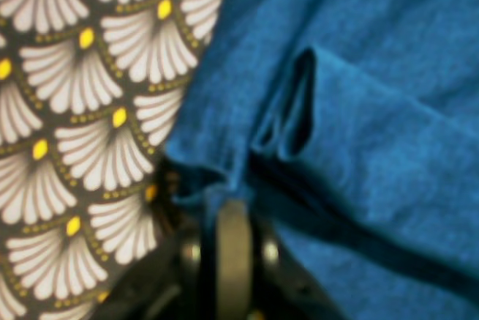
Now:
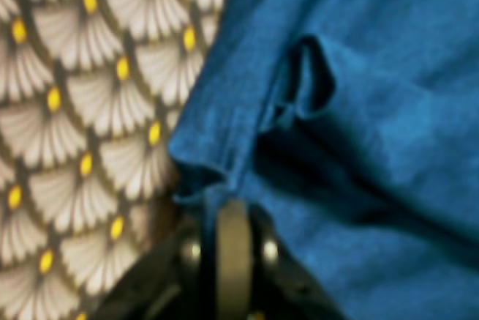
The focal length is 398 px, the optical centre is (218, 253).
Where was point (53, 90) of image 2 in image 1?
[40, 140]
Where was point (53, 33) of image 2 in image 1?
[42, 72]
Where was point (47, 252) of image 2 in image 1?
[25, 318]
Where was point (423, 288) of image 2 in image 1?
out of view
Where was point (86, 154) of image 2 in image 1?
[74, 210]
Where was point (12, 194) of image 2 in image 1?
out of view
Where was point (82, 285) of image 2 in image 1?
out of view
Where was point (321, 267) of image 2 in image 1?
out of view
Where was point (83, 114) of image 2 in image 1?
[72, 165]
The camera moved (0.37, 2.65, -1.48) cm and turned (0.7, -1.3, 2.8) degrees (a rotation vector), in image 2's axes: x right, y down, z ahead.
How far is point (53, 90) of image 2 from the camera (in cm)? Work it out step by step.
In image 1: (40, 140)
Lens distortion: small
With the camera's turn undone = (40, 140) rotated by (-0.7, 1.3, -2.8) degrees = (46, 155)
Parallax in y = 155 - 90 = 65 px
Pixels from centre = 155 - 253 = -98 px
Depth = (focal length * move down - pixels from centre * move ahead) / parallax = (398 * 2.65 - (-98) * (-1.48)) / 65 = (1054.7 - 145.04) / 65 = 909.66 / 65 = 14.0 cm
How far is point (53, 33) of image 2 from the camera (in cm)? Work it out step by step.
In image 1: (42, 72)
Lens distortion: small
With the camera's turn undone = (42, 72) rotated by (-0.7, 1.3, -2.8) degrees = (45, 88)
Parallax in y = 88 - 33 = 55 px
Pixels from centre = 88 - 253 = -165 px
Depth = (focal length * move down - pixels from centre * move ahead) / parallax = (398 * 2.65 - (-165) * (-1.48)) / 55 = (1054.7 - 244.2) / 55 = 810.5 / 55 = 14.7 cm
